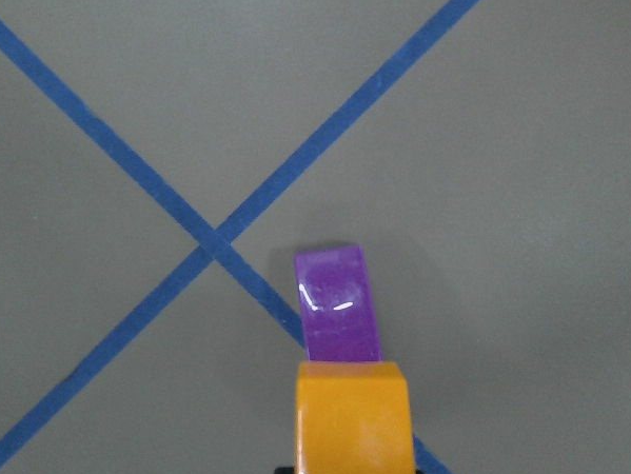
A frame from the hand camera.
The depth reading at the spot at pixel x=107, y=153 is 22.7 cm.
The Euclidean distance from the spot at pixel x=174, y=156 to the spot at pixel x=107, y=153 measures 3.1 cm.
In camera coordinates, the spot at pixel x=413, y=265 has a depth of 23.4 cm.
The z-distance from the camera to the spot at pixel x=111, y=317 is 23.2 cm.
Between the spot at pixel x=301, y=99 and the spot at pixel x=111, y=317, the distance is 13.8 cm.
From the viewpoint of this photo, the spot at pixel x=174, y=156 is 22.8 cm away.
